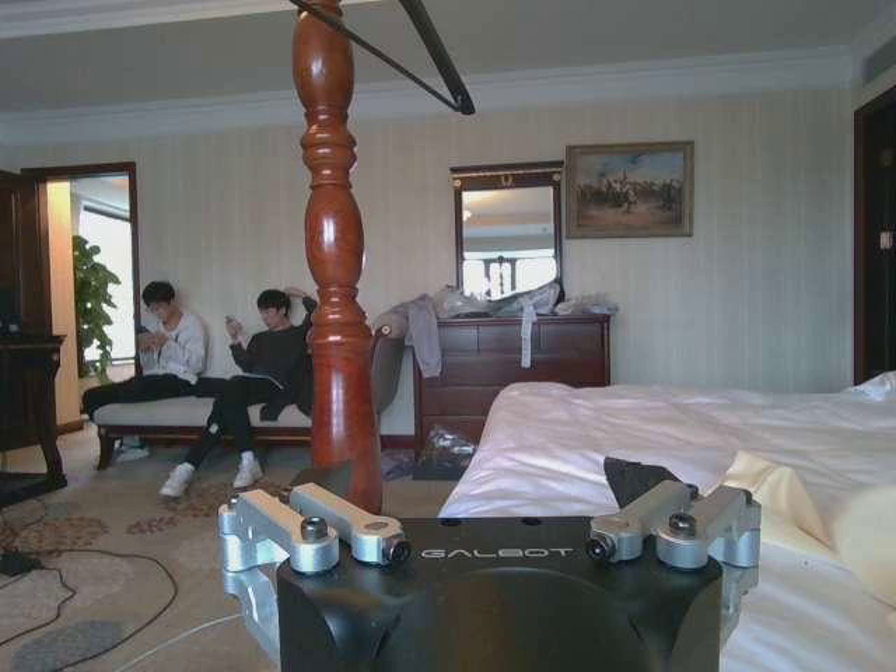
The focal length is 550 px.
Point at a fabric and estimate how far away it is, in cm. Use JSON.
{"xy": [182, 356], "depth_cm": 378.7}
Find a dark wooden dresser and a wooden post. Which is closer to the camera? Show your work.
Dark wooden dresser: pixel (570, 343), depth ≈ 320.2 cm
Wooden post: pixel (343, 420), depth ≈ 73.4 cm
Compare the depths: 73.4 < 320.2
Closer to the camera: wooden post
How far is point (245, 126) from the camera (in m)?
3.939
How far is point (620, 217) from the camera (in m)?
3.609
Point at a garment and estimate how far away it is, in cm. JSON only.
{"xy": [160, 385], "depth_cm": 357.2}
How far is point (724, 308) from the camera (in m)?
3.546
